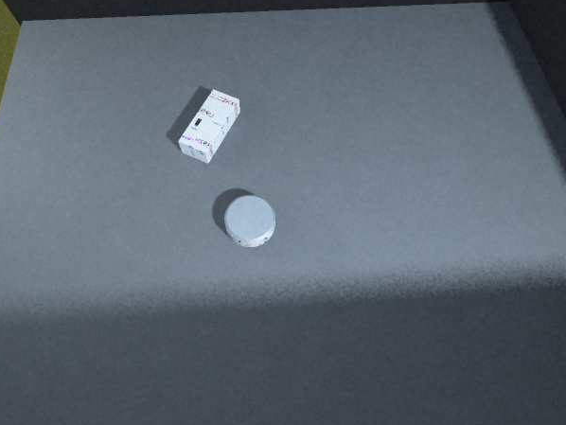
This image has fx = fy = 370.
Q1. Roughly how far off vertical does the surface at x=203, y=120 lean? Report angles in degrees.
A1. 90 deg

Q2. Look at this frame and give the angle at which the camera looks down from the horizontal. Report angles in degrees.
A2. 68 deg

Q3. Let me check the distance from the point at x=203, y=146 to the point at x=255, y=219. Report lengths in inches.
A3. 6.5 in

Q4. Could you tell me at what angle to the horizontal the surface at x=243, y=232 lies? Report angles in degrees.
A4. 1 deg

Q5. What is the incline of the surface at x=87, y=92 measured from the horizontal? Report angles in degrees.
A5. 0 deg

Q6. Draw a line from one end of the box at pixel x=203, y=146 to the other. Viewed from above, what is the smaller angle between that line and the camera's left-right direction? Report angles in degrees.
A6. 66 deg

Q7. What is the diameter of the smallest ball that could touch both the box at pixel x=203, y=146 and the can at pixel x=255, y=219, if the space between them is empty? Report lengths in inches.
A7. 4.0 in

